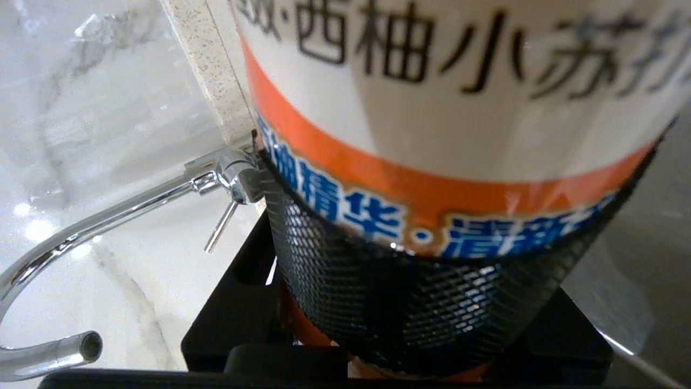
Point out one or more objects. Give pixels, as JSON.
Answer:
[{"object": "orange band", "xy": [432, 185]}]

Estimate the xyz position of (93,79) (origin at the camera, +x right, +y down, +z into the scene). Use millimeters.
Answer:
(-284, -134, 389)

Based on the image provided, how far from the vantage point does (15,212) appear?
0.405m

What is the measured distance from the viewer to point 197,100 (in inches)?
17.64

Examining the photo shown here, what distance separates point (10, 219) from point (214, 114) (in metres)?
0.264

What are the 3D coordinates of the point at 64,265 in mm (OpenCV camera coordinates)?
(-372, 87, 456)

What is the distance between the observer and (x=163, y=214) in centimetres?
48.7

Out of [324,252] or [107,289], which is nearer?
[324,252]

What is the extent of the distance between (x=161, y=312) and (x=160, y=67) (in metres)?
0.375

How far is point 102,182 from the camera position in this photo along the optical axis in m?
0.427

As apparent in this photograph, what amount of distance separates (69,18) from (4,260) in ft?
0.990

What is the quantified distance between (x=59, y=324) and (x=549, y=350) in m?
0.620

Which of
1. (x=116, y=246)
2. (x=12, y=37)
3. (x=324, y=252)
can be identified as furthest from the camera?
(x=116, y=246)

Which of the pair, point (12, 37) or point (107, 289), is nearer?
point (12, 37)

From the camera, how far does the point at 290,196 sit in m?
0.061

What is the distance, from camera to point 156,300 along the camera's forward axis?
0.544 meters

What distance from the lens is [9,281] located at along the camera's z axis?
1.091ft

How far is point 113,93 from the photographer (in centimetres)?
40.2
